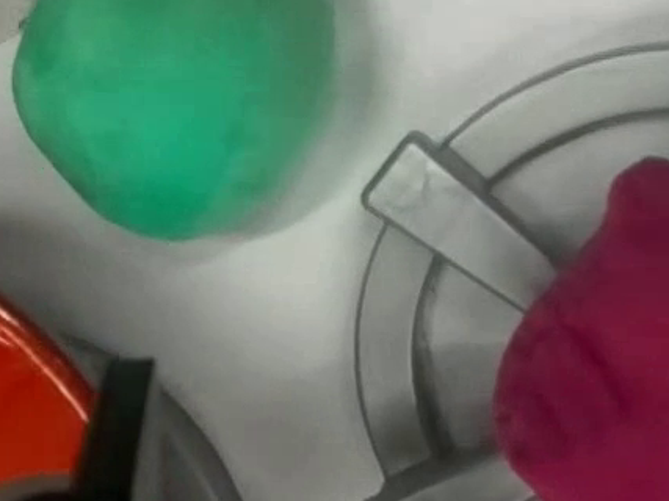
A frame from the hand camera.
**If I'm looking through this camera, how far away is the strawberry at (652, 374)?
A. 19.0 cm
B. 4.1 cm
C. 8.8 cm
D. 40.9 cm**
A. 19.0 cm

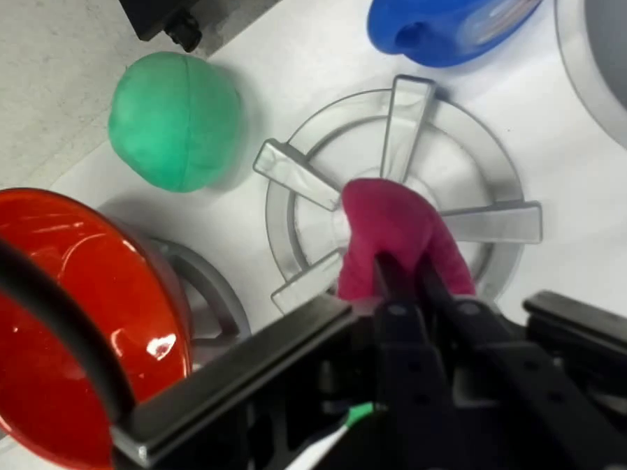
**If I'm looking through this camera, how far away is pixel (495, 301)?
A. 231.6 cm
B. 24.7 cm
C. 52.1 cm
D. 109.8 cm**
B. 24.7 cm

